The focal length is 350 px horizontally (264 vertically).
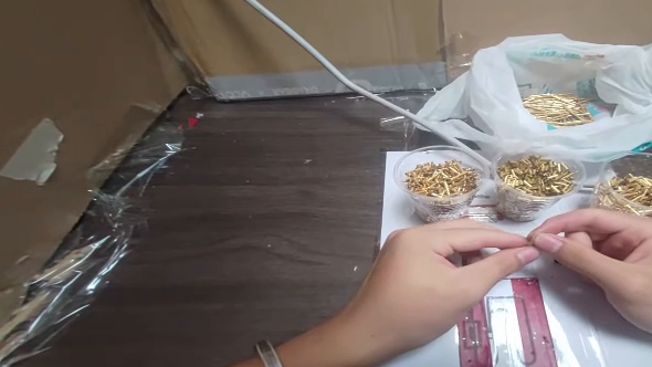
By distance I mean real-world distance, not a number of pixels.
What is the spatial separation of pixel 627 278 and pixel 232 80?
426 mm

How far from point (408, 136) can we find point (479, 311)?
22.6 centimetres

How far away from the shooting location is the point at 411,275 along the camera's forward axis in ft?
0.565

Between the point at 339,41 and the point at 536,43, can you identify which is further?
the point at 339,41

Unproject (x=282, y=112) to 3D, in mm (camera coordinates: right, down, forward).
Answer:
(-39, -99, 415)

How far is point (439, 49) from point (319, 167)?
20.5 cm

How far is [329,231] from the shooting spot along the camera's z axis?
0.947 ft

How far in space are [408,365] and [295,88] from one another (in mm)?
365

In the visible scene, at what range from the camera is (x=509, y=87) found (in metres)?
0.265

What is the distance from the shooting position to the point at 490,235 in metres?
0.181

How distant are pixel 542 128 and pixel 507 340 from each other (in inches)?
8.09

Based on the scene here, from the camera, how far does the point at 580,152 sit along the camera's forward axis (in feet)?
0.720

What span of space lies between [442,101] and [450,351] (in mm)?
277

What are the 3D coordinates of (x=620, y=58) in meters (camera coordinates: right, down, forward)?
(0.271, -0.161, 0.271)

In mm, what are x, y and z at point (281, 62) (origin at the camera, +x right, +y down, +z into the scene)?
(-37, -161, 400)

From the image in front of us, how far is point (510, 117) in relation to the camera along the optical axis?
248 millimetres

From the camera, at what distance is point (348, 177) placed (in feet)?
1.076

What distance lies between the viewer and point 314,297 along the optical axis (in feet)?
0.829

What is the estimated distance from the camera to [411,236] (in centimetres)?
18.6
